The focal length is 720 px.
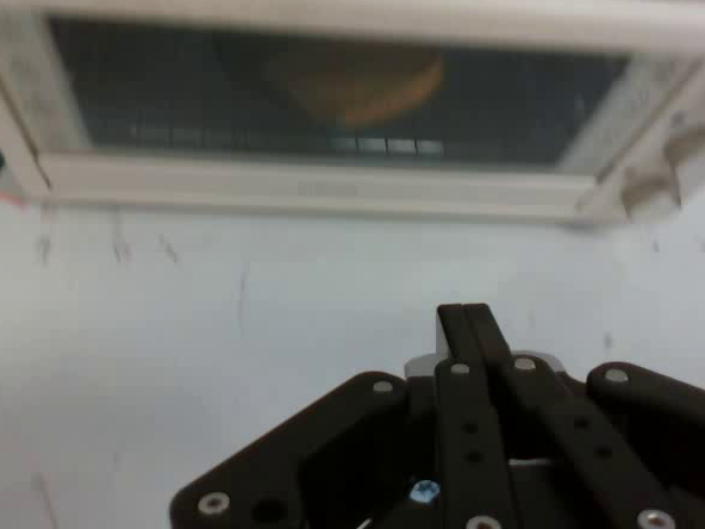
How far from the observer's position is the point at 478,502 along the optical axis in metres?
0.101

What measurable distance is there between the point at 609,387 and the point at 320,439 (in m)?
0.057

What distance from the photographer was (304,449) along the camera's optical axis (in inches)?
4.76

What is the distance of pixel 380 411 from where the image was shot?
0.436ft

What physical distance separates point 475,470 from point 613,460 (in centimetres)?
2.0

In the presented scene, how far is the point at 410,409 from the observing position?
142 millimetres

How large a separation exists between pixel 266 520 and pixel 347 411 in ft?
0.096

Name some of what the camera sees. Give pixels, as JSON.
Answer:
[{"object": "oven door", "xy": [345, 95]}]

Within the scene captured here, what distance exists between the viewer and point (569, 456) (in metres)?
0.110

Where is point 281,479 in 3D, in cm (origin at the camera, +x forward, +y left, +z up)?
(11.3, 1.1, -3.4)

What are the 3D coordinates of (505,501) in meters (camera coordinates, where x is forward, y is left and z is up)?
(0.101, -0.021, -0.033)

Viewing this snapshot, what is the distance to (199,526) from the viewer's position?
3.97 inches

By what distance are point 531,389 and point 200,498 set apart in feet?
0.212

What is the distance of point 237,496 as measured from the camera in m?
0.109

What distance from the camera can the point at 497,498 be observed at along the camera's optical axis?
101 mm
